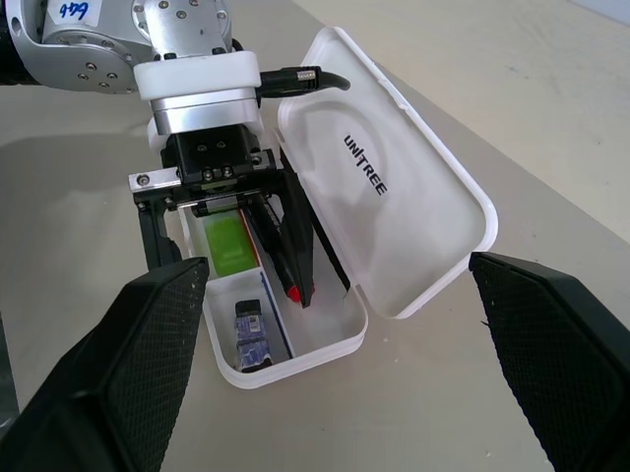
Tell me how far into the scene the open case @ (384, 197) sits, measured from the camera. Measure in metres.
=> Looks like 0.222 metres.
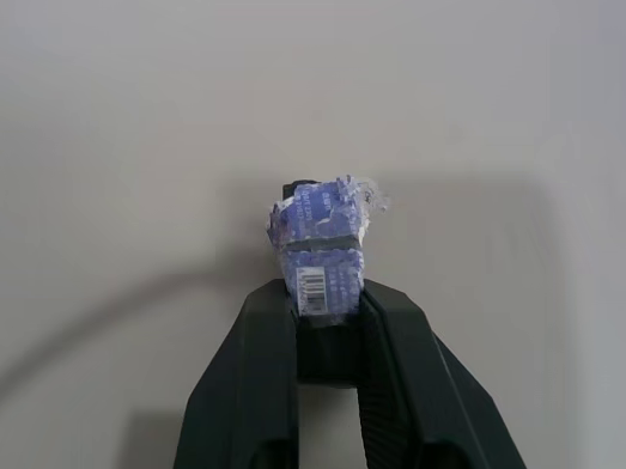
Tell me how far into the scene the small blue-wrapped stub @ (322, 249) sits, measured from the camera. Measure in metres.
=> Looks like 0.089 metres.
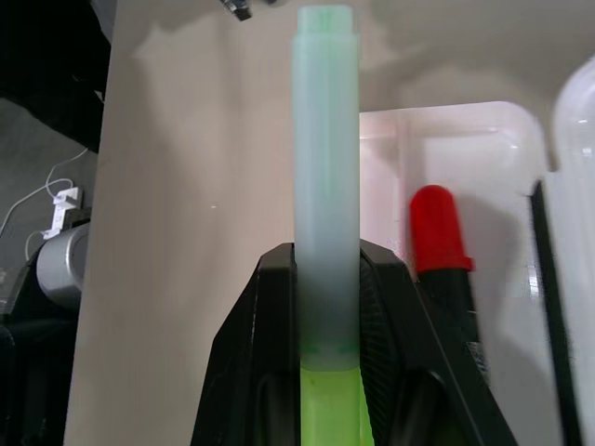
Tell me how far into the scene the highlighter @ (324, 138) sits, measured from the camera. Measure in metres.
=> Looks like 0.079 metres.
